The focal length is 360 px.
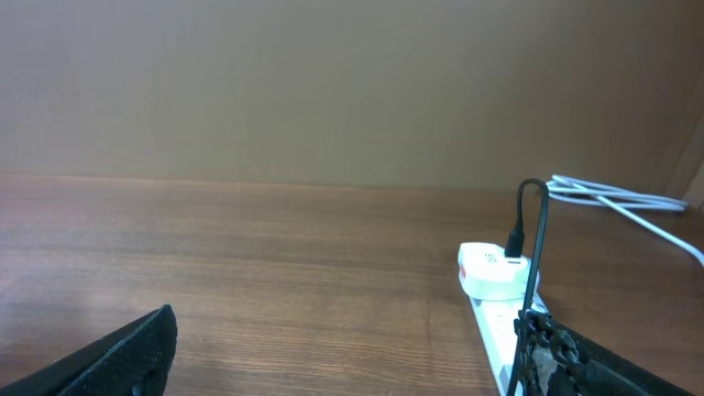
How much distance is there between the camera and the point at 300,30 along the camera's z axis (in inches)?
21.49

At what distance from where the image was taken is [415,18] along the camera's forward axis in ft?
1.742

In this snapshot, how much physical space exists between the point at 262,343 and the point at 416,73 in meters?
0.449

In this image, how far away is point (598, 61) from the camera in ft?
1.782

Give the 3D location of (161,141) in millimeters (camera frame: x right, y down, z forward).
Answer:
(-336, -100, 637)

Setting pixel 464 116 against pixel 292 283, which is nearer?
pixel 292 283

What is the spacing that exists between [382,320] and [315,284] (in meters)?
0.088

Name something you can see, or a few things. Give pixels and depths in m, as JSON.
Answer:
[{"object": "black plug", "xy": [515, 252], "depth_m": 0.347}]

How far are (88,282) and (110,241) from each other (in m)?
0.087

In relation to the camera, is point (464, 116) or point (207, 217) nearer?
point (207, 217)

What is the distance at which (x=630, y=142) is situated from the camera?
594 millimetres

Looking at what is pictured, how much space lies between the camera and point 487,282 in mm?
336

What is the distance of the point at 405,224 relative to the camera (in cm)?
52.6

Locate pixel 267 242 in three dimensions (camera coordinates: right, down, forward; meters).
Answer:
(-0.107, 0.061, 0.476)

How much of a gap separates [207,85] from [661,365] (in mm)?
670

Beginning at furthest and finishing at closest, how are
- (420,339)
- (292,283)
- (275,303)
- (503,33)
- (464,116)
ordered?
(464,116), (503,33), (292,283), (275,303), (420,339)

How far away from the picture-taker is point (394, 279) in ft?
1.348

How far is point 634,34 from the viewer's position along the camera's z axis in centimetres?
52.5
